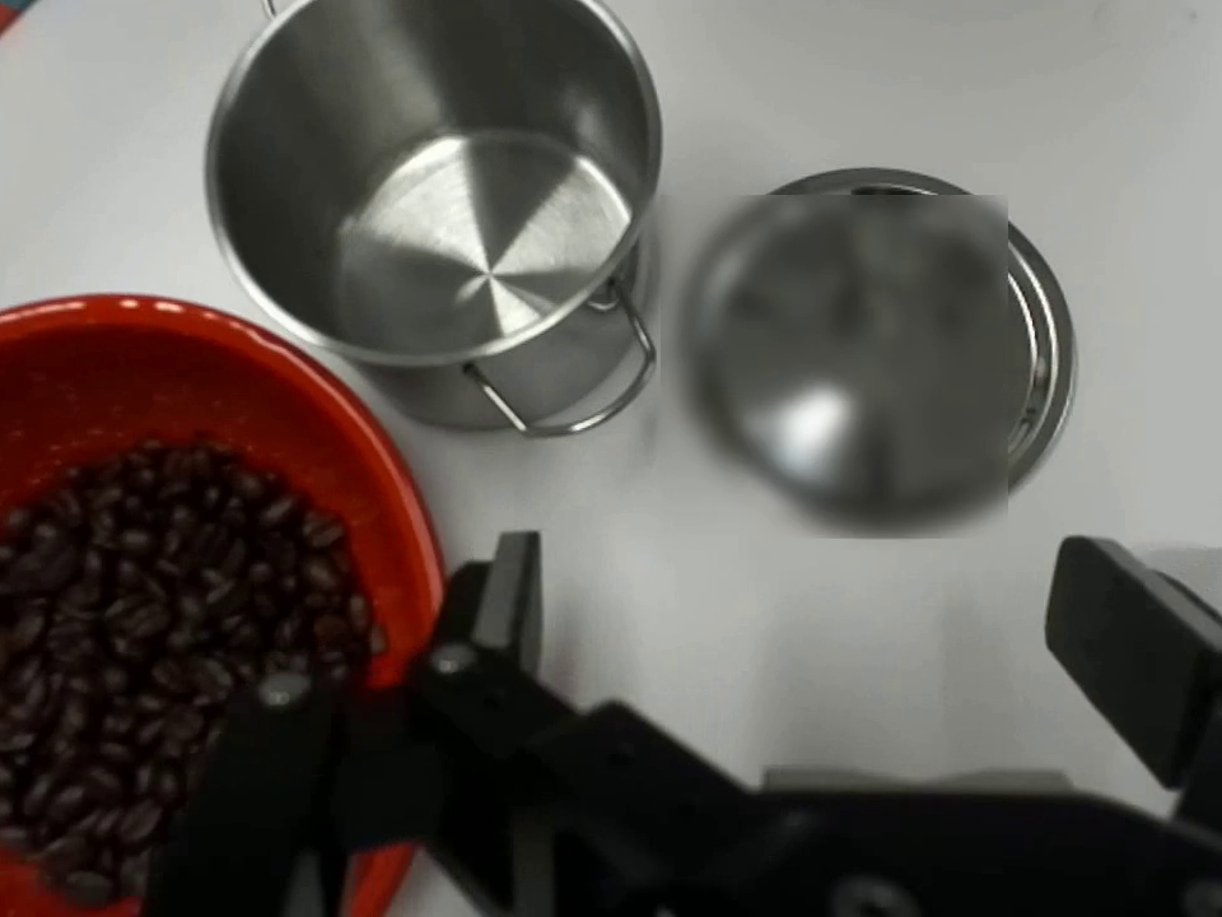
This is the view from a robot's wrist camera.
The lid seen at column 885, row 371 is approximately 8.7 cm in width.
